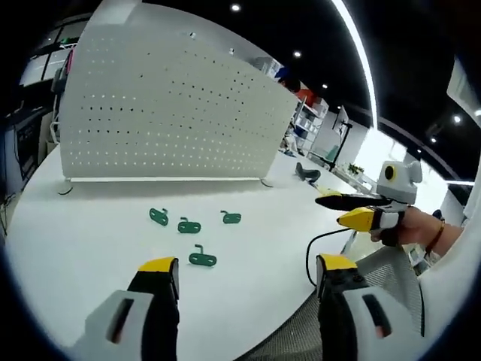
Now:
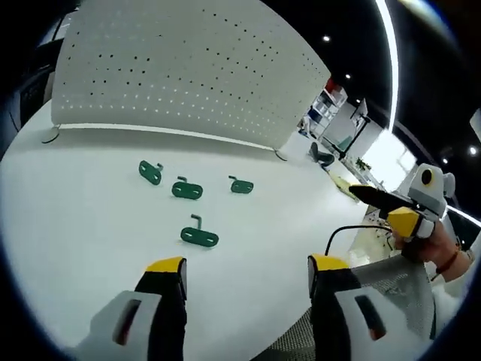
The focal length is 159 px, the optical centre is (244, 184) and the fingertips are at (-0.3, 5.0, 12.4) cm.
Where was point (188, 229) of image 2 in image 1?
[194, 254]
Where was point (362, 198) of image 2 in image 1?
[330, 207]
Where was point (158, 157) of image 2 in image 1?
[163, 203]
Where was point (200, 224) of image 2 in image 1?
[202, 250]
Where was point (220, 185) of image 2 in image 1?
[214, 219]
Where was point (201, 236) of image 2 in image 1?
[204, 258]
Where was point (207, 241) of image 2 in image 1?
[208, 261]
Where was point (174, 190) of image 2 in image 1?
[179, 228]
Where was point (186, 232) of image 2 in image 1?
[193, 256]
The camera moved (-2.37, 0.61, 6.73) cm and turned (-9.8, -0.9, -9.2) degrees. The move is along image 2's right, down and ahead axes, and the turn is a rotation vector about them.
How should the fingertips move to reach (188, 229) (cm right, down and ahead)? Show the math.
Same point in image 1: (194, 254)
Lens distortion: too large to triangulate
Depth ≈ 16.2 cm
Right of the camera ≈ -6.2 cm
Down from the camera ≈ 5.0 cm
From the fingertips = (right, down, depth) - fingertips = (-6.2, 5.0, 16.2) - (-0.3, 5.0, 12.4) = (-5.9, 0.0, 3.8) cm
Would the fingertips close on that exact spot? no
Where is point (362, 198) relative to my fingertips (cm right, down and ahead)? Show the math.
Same point in image 1: (330, 207)
Lens distortion: too large to triangulate
Depth ≈ 18.8 cm
Right of the camera ≈ 17.5 cm
Down from the camera ≈ 2.2 cm
From the fingertips = (right, down, depth) - fingertips = (17.5, 2.2, 18.8) - (-0.3, 5.0, 12.4) = (17.8, -2.8, 6.4) cm
Would the fingertips close on that exact spot? no
